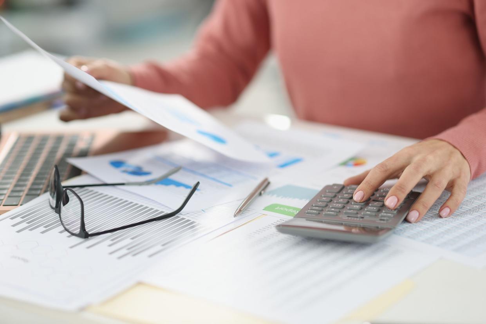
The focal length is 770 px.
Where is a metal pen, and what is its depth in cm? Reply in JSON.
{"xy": [252, 195], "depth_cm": 84.1}
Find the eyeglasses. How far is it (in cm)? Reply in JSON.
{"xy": [76, 206], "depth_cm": 81.2}
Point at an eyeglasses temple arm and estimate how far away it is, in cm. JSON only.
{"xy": [132, 183], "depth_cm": 88.7}
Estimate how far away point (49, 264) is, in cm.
71.9
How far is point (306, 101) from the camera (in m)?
1.243
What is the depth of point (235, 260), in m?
0.715
